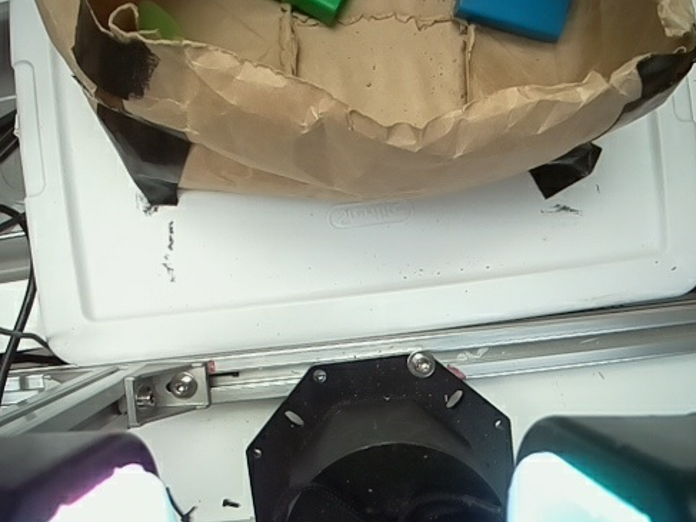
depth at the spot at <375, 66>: 30.6 cm
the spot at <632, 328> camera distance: 29.3 cm
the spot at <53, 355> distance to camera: 27.6 cm
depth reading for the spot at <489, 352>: 28.5 cm
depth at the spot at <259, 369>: 27.5 cm
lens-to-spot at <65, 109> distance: 28.7 cm
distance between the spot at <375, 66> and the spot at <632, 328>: 23.0 cm
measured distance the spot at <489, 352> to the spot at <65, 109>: 30.4 cm
